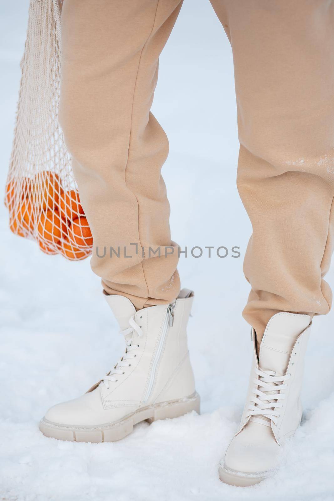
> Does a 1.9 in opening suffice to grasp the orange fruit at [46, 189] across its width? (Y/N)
N.
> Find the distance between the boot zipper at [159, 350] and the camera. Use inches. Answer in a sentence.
The camera sees the boot zipper at [159, 350] at a depth of 42.5 in.
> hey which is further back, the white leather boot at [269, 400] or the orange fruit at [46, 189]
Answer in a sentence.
Of the two, the white leather boot at [269, 400] and the orange fruit at [46, 189], the farther is the orange fruit.
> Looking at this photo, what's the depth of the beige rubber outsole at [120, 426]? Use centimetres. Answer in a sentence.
The z-distance from the camera to the beige rubber outsole at [120, 426] is 104.1 cm.
